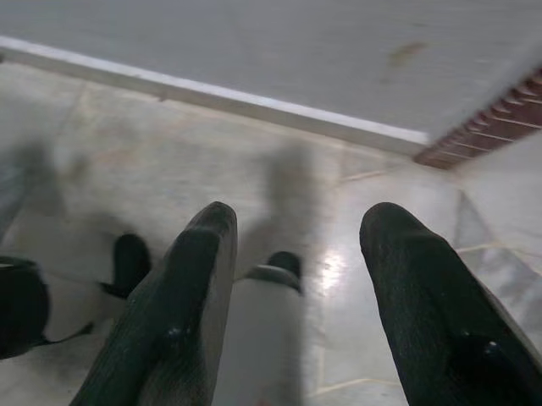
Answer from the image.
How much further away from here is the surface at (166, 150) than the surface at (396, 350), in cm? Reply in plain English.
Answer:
The additional distance from the camera to the surface at (166, 150), beyond the surface at (396, 350), is 60.6 cm.
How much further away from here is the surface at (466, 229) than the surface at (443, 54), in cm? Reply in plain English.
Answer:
The additional distance from the camera to the surface at (466, 229), beyond the surface at (443, 54), is 28.4 cm.
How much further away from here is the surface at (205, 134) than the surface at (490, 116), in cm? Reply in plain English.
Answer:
The additional distance from the camera to the surface at (205, 134), beyond the surface at (490, 116), is 30.2 cm.
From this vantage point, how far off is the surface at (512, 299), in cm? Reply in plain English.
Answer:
The distance between the lens and the surface at (512, 299) is 59.7 cm.
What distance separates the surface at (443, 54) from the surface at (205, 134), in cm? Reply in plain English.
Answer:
The straight-line distance between the surface at (443, 54) and the surface at (205, 134) is 45.5 cm.
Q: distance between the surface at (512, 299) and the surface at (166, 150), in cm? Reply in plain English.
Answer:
The surface at (166, 150) lies at a distance from the surface at (512, 299) of about 69.1 cm.
